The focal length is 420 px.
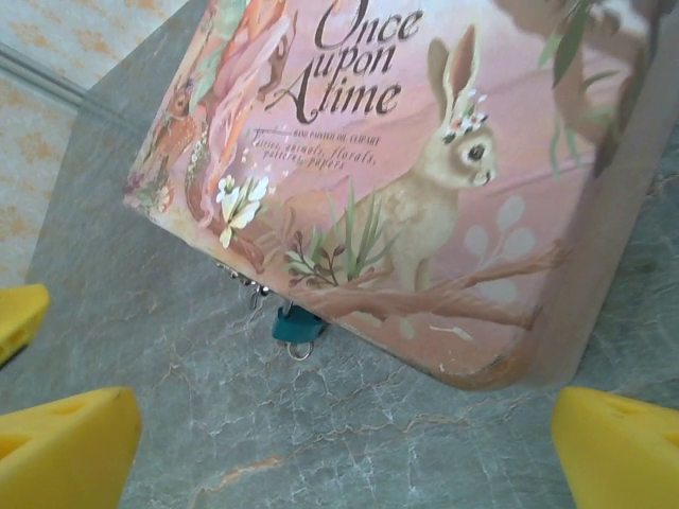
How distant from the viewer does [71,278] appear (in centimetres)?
50.1

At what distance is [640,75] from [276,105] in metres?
0.130

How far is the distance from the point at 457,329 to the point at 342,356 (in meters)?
0.131

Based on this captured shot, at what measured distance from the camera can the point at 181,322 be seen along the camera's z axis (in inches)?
12.84

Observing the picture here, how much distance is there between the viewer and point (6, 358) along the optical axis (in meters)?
0.254

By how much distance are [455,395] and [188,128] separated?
0.626 ft

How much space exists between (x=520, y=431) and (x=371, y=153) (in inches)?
4.77

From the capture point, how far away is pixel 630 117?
0.319 feet

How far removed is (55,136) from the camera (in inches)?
28.91

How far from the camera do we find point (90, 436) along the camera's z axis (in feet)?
0.256

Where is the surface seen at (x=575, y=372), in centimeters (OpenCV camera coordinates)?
(8.6, 4.5, 15.2)

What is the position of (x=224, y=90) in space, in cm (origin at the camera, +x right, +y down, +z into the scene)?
(-6.1, -8.2, 21.0)

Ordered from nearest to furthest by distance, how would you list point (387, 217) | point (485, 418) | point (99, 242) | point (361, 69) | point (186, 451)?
point (387, 217)
point (361, 69)
point (485, 418)
point (186, 451)
point (99, 242)

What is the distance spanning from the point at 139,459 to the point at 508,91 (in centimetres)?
34.3

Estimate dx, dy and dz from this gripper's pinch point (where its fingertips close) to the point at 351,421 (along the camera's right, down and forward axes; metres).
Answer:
(0.004, 0.050, 0.114)

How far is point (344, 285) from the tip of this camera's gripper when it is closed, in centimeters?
4.1

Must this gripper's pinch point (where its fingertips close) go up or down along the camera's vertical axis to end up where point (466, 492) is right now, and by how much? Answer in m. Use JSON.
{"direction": "down", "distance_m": 0.062}

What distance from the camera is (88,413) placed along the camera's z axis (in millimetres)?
78

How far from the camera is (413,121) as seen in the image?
0.127m

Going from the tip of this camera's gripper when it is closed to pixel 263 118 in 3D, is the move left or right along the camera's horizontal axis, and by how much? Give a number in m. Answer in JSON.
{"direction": "left", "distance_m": 0.035}

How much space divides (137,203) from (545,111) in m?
0.213

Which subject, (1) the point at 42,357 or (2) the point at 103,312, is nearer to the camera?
(2) the point at 103,312

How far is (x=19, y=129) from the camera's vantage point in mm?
692

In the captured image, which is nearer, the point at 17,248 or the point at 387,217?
the point at 387,217

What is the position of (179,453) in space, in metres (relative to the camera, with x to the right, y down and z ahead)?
(-0.112, 0.139, 0.282)

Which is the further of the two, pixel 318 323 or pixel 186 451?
pixel 186 451

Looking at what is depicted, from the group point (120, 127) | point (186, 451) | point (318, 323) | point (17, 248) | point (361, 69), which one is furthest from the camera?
point (17, 248)
